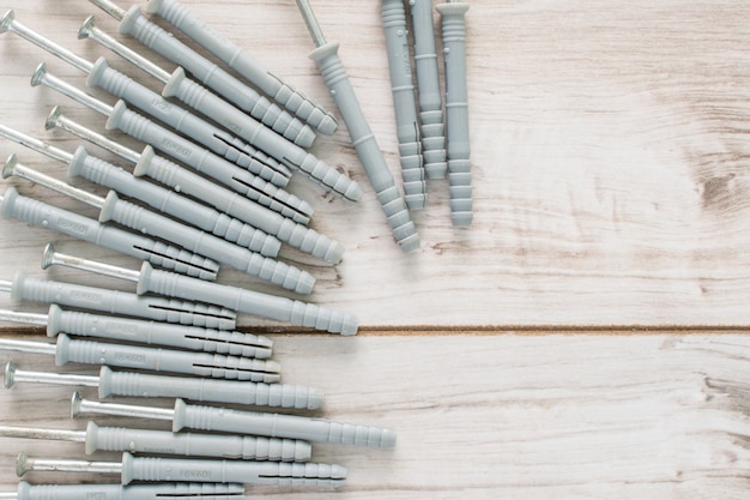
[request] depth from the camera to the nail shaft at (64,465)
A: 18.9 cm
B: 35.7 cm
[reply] B
